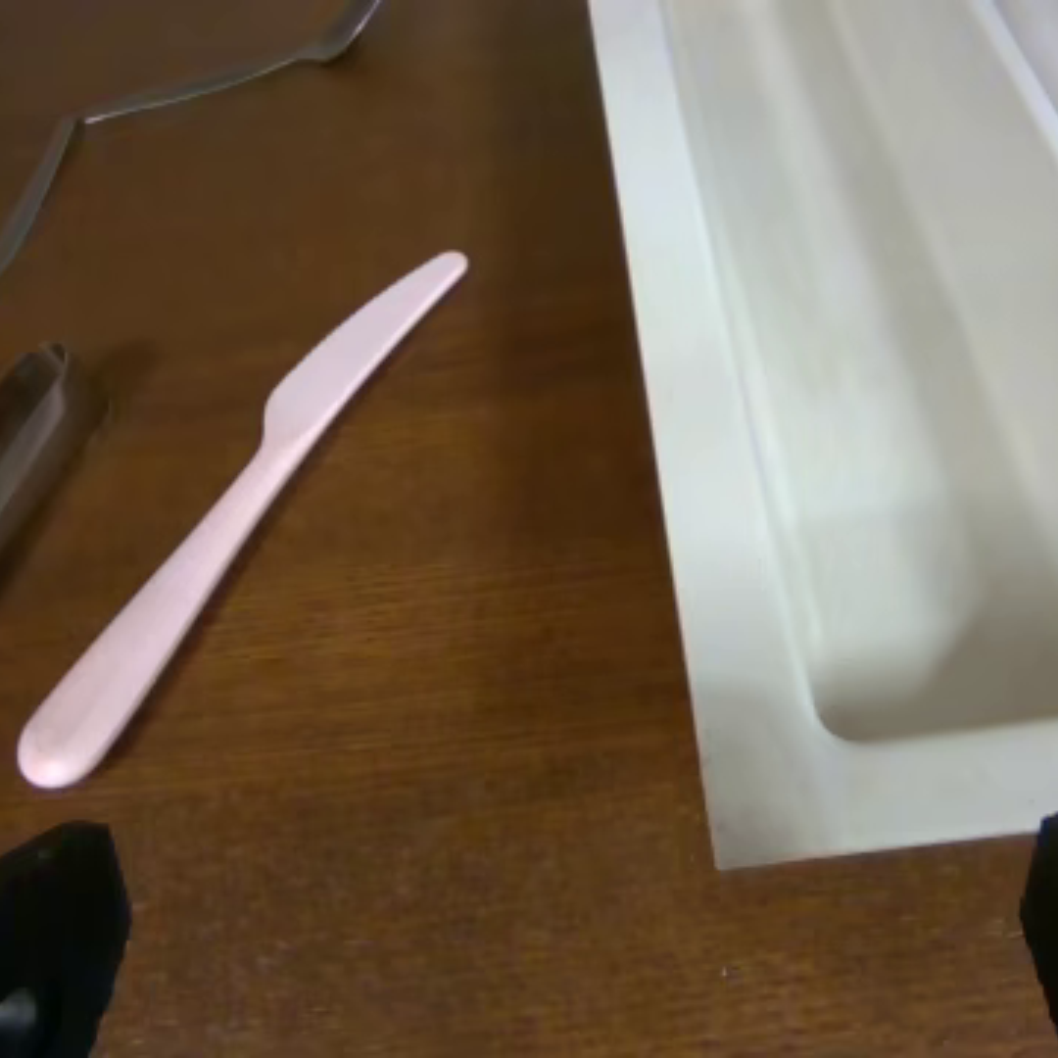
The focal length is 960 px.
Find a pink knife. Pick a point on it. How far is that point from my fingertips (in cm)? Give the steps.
Where the fingertips would meet: pixel (573, 869), depth ≈ 9.5 cm
Pink knife: pixel (92, 703), depth ≈ 21.8 cm
Forward = object depth - fingertip depth = 21.8 - 9.5 = 12.3 cm
Right of the fingertips ≈ -11.2 cm
Down from the fingertips ≈ 0.6 cm
Total distance = sqrt(forward^2 + right^2 + down^2) = sqrt(12.3^2 + (-11.2)^2 + 0.6^2) = 16.6 cm
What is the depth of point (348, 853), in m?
0.196
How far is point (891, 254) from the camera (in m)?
0.254
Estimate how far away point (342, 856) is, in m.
0.195
